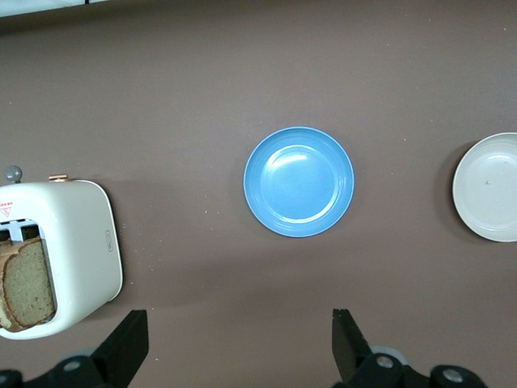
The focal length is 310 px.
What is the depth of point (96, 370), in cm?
10.2
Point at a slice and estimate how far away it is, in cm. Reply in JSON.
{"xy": [27, 305], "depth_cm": 39.8}
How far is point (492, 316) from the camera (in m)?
0.595
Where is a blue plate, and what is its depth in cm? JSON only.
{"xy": [299, 173], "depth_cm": 57.9}
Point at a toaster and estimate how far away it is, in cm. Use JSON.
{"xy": [65, 210], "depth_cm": 45.8}
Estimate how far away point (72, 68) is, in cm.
58.2
